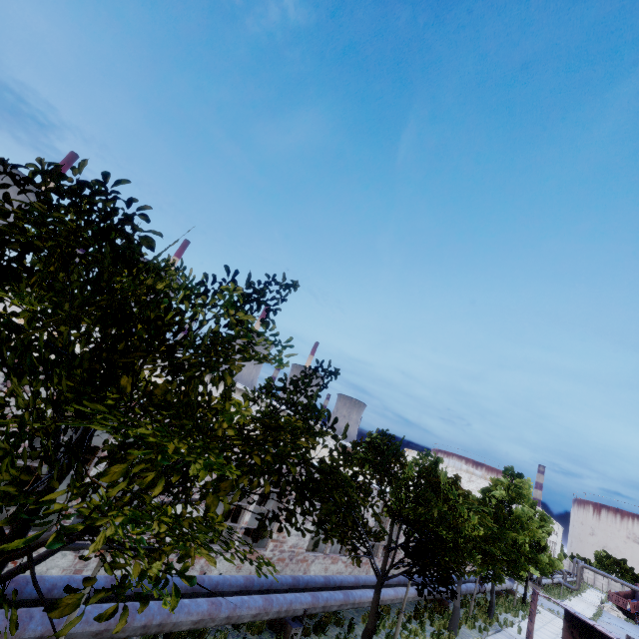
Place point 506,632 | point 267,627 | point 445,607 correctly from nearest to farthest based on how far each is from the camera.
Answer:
point 267,627
point 445,607
point 506,632

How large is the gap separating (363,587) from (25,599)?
13.5 m

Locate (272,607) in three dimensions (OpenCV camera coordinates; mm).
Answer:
(-1440, 8748, 9703)

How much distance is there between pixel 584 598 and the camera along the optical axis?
5688cm

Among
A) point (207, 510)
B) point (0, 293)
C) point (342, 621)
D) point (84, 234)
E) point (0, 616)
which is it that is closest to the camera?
point (0, 293)

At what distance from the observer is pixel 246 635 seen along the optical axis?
989 centimetres

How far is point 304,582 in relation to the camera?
39.9 feet

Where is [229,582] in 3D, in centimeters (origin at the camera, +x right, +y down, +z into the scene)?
(-279, 813, 987)

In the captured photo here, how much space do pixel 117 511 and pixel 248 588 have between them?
994cm

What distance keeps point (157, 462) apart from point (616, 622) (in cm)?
7386

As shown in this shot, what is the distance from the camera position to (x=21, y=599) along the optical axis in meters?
6.38

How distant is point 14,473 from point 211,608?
8.95 meters

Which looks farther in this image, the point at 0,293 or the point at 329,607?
the point at 329,607

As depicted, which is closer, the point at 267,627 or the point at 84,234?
the point at 84,234

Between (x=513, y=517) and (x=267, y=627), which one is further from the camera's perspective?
(x=513, y=517)

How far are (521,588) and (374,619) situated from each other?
141ft

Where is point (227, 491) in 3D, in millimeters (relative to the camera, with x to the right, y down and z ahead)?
(-978, 1824, 3383)

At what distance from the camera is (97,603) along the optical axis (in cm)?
732

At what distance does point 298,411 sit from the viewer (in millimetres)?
6234

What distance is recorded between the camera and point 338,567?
56.6ft

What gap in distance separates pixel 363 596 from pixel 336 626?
147 cm

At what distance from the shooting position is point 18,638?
18.4ft

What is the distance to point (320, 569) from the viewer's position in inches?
639
